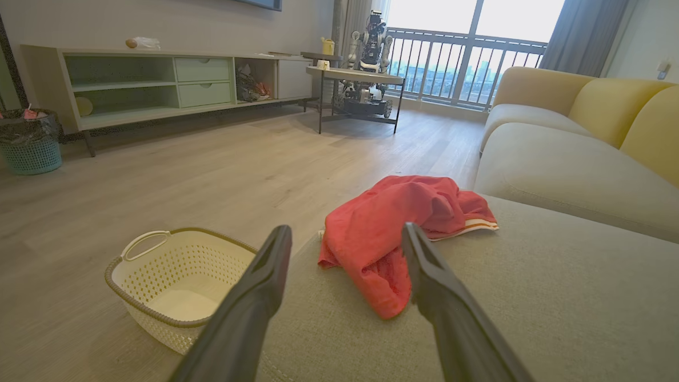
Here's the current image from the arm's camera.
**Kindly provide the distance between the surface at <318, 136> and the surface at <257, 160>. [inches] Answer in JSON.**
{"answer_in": 27.8}

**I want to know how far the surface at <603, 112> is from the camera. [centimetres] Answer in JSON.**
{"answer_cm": 163.7}

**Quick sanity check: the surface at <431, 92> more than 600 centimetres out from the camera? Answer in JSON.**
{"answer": false}

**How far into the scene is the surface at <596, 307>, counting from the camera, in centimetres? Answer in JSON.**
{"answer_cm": 26.5}

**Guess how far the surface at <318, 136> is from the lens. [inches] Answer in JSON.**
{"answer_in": 86.8}

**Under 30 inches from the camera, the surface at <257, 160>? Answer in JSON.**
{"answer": false}

